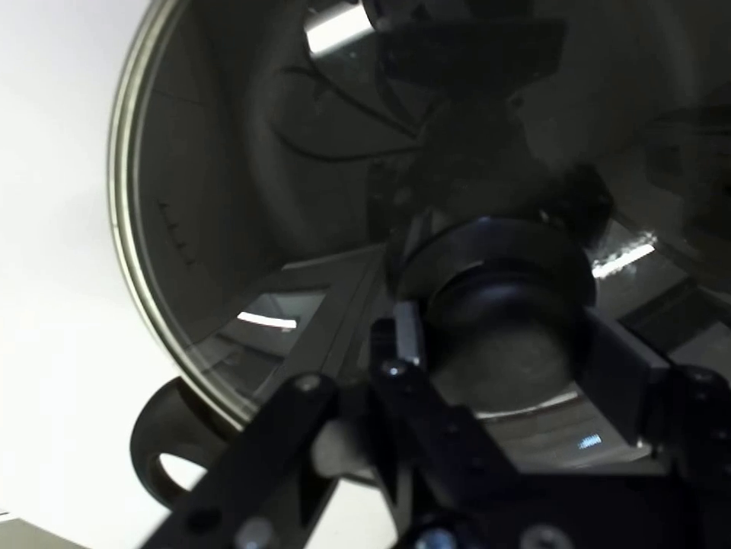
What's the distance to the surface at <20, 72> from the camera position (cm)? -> 28.1
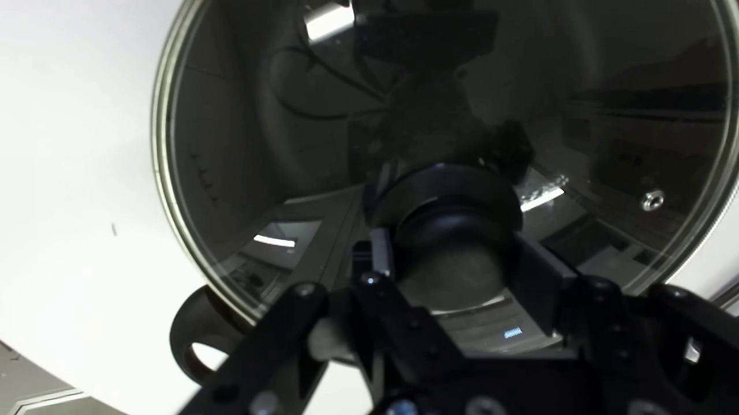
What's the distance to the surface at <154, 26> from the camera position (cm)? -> 25.8
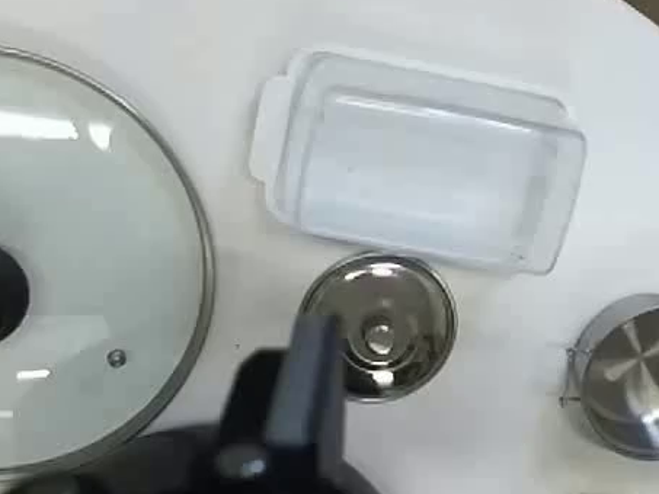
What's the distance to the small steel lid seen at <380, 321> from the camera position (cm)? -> 59.1
